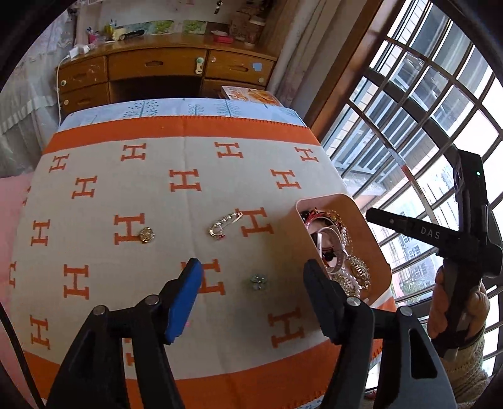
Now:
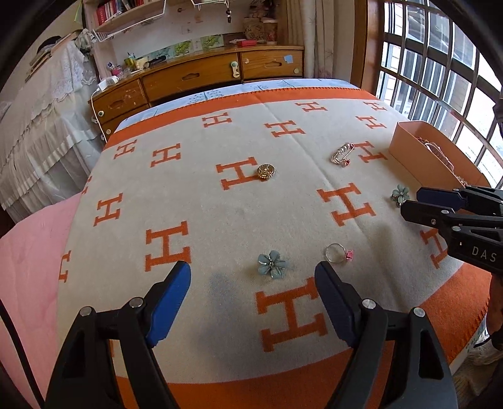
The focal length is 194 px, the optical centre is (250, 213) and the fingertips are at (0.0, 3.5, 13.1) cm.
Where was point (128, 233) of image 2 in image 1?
[53, 262]
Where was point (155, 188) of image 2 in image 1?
[72, 224]
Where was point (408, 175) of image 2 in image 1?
[288, 255]
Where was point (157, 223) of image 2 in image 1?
[71, 260]
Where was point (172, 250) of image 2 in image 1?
[79, 286]
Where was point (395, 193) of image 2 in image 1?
[253, 279]
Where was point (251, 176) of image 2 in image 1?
[135, 236]
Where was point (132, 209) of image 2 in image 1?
[56, 239]
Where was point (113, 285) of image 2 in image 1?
[45, 301]
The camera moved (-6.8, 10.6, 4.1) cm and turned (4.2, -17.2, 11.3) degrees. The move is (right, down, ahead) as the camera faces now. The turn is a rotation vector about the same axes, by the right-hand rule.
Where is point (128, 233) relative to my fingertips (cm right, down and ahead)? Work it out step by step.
Match in image 1: (53, 262)
Lens distortion: too large to triangulate
Depth by eye ≈ 17.2 cm
Right of the camera ≈ -12.7 cm
Down from the camera ≈ 2.1 cm
Offset = (right, down, depth) - fingertips = (-12.7, 2.1, 17.2) - (0.0, 3.5, 13.1) = (-12.7, -1.4, 4.1) cm
Between the fingers? no
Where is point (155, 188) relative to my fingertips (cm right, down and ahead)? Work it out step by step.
Match in image 1: (72, 224)
Lens distortion: too large to triangulate
Depth by eye ≈ 20.7 cm
Right of the camera ≈ -11.1 cm
Down from the camera ≈ -2.9 cm
Offset = (right, down, depth) - fingertips = (-11.1, -2.9, 20.7) - (0.0, 3.5, 13.1) = (-11.1, -6.4, 7.6) cm
Between the fingers? no
